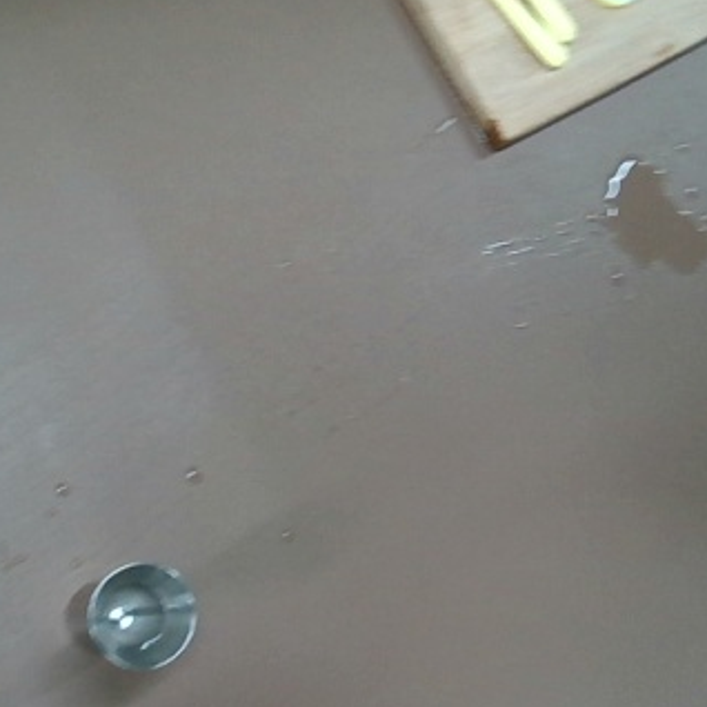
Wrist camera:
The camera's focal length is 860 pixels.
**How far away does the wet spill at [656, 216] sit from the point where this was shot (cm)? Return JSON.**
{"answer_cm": 69.0}

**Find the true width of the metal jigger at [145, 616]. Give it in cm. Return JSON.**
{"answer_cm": 6.4}

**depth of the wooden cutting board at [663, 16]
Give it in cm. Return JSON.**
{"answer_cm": 70.1}

